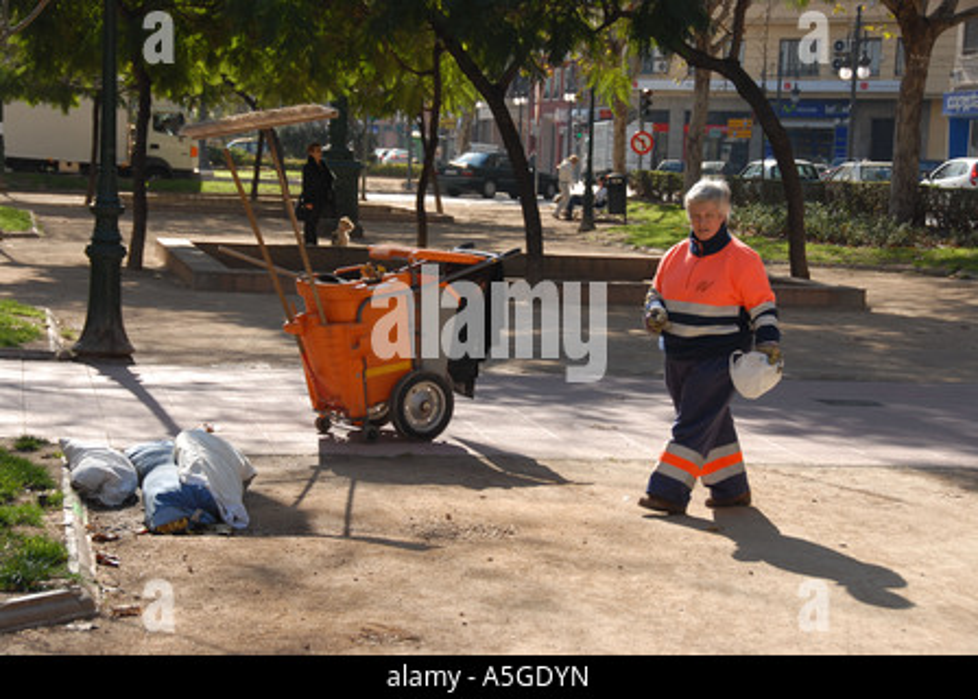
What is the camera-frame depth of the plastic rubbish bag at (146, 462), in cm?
746.9
